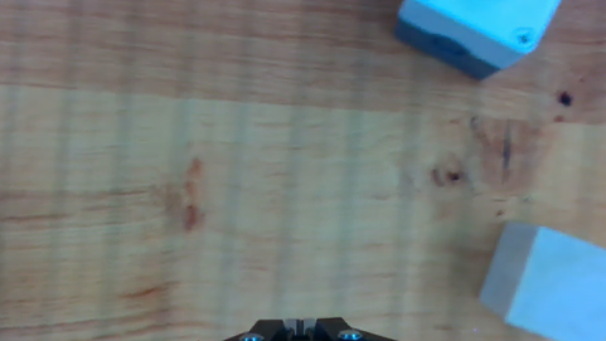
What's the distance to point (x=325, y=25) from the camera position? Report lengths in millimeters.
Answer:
398 mm
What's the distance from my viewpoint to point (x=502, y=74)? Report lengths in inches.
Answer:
15.4 in
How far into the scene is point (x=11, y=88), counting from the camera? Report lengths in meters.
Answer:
0.403 m
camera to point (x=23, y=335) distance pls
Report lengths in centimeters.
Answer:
39.5 cm
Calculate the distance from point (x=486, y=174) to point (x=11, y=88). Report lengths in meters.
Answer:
0.336 m
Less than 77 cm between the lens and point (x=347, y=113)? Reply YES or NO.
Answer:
YES
